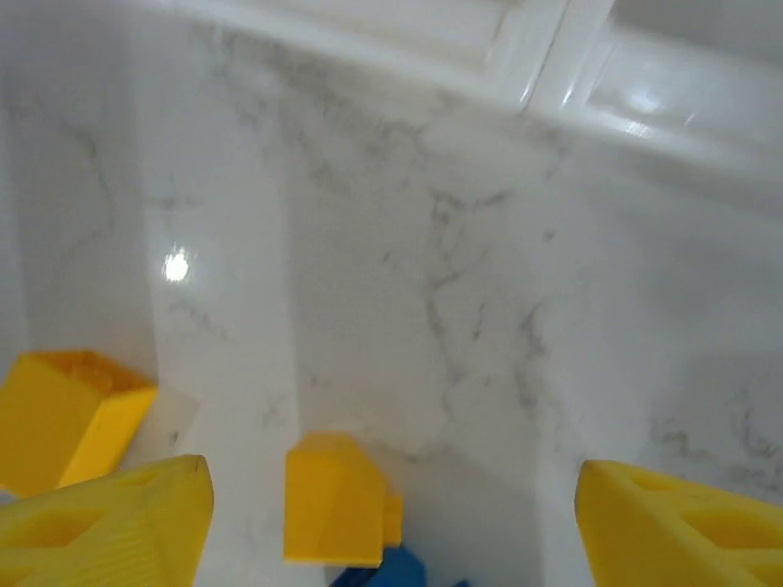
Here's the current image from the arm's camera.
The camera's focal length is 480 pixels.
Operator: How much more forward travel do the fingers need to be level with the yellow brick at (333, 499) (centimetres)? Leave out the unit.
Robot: 3.3
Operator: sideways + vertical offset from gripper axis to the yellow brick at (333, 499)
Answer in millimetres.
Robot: left by 18 / down by 40
